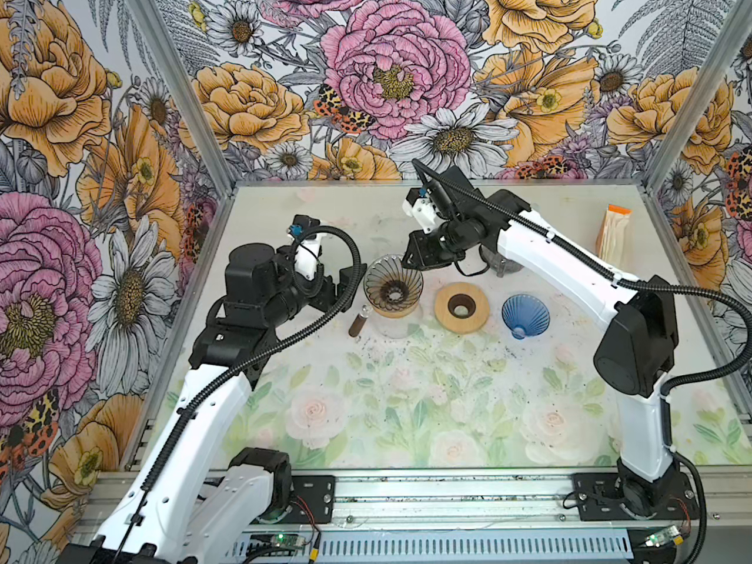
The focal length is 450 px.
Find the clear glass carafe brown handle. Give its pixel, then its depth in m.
(402, 326), 0.962 m
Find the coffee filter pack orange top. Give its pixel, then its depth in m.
(612, 236), 1.015 m
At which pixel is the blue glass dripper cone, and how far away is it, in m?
(524, 316), 0.939 m
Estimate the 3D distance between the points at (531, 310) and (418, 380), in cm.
27.4
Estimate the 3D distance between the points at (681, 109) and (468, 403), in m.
0.863
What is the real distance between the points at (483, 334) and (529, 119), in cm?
54.6
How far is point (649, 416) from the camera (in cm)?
57.8
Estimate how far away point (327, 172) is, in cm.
125.5
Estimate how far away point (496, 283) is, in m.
1.015
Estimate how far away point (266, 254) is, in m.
0.581
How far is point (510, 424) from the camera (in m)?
0.836
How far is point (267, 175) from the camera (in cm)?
126.3
